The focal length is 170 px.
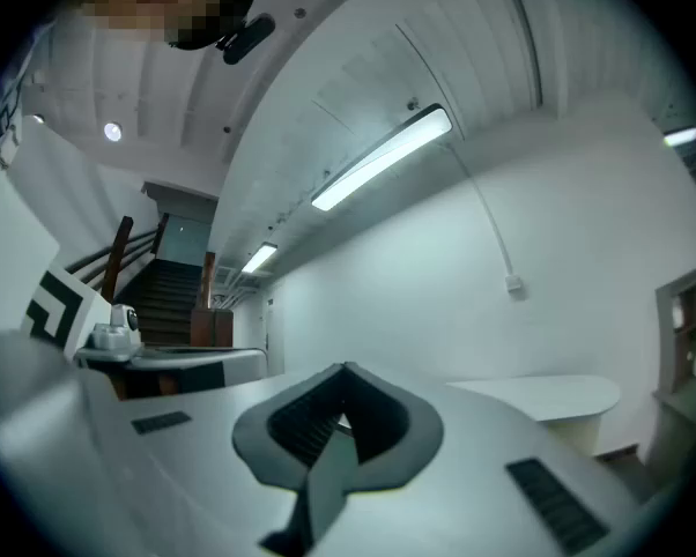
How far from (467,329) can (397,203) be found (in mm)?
1223

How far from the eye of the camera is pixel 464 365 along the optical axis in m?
0.97

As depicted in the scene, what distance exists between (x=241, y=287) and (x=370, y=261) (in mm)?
3459

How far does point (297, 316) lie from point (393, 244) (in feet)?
5.69

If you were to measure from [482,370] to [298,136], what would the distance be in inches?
82.89

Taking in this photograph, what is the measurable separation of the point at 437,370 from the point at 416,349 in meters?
0.22

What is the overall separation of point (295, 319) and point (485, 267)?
2.38m

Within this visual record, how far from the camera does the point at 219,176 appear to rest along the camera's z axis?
2.53 m

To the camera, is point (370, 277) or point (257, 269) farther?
point (257, 269)

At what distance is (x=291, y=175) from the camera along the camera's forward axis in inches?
57.30

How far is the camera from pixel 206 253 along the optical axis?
216.9 centimetres

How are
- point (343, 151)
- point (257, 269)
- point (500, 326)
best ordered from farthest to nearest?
1. point (257, 269)
2. point (343, 151)
3. point (500, 326)

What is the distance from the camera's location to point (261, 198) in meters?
1.69

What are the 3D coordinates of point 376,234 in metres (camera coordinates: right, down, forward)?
(0.279, -0.437, 1.667)

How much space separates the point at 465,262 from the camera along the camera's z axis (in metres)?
1.07

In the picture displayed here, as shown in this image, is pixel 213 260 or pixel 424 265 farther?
pixel 213 260

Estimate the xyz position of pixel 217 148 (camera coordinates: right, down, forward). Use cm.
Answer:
(-210.6, -209.6, 200.9)

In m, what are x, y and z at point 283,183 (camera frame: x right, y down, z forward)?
(-0.637, -0.946, 1.537)

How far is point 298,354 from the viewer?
2331mm

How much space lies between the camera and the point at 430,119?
712mm

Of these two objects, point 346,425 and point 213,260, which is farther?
point 213,260

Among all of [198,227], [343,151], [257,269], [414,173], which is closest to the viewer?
[343,151]

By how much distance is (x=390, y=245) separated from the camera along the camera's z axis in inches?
60.56
